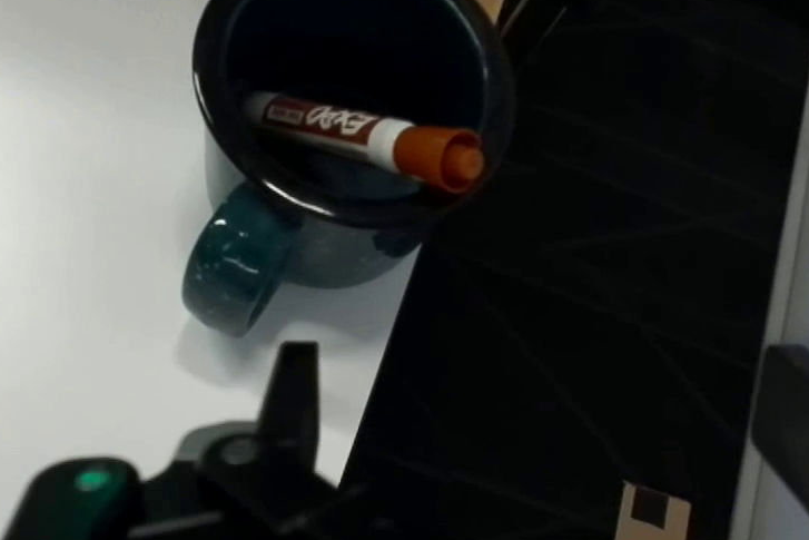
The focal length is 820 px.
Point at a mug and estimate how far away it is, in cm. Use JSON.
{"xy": [338, 25], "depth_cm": 30.0}
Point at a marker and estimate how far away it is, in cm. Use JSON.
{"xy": [427, 153], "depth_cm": 24.3}
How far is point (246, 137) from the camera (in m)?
0.25
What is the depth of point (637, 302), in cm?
121.8
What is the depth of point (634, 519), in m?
1.13
